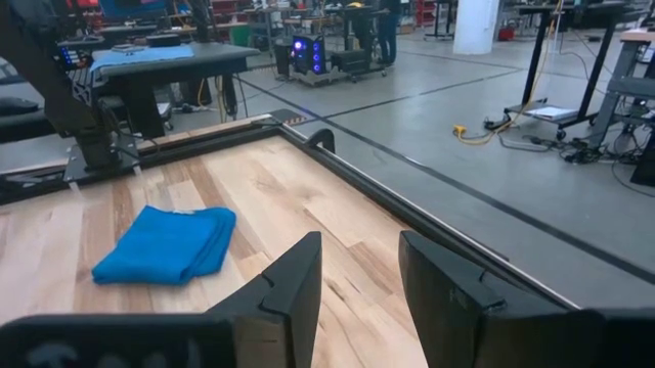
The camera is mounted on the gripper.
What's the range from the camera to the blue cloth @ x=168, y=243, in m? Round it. Roughly 0.43 m from the viewpoint.
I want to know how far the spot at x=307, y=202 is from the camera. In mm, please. 534 mm or so.
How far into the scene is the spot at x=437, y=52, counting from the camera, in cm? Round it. The spot at x=437, y=52 sits about 620 cm away.
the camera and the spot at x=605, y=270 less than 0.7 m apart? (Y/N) N
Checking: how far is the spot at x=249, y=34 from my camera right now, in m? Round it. Estimated at 5.67 m.
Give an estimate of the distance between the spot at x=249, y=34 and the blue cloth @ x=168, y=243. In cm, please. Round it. roughly 599 cm
